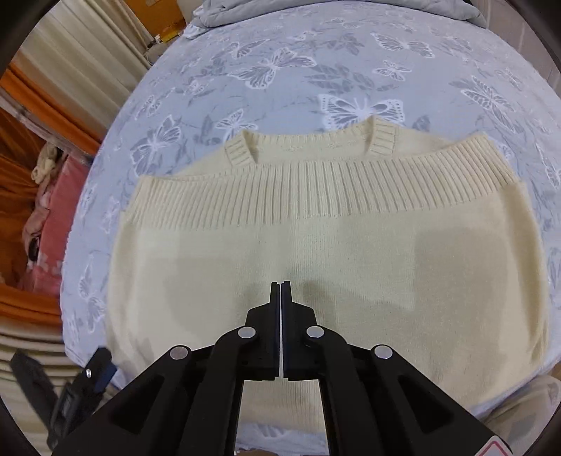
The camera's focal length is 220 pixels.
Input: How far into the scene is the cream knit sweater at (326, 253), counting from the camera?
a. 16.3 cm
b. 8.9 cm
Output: a
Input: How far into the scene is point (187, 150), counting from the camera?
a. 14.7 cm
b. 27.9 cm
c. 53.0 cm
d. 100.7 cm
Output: b
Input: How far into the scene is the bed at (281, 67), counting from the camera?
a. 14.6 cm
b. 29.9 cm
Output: b
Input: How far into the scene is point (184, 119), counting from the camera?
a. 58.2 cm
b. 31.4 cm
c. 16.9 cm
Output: b
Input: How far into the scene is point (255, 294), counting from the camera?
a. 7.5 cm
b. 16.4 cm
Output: b
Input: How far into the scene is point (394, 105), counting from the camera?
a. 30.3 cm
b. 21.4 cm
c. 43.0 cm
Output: b
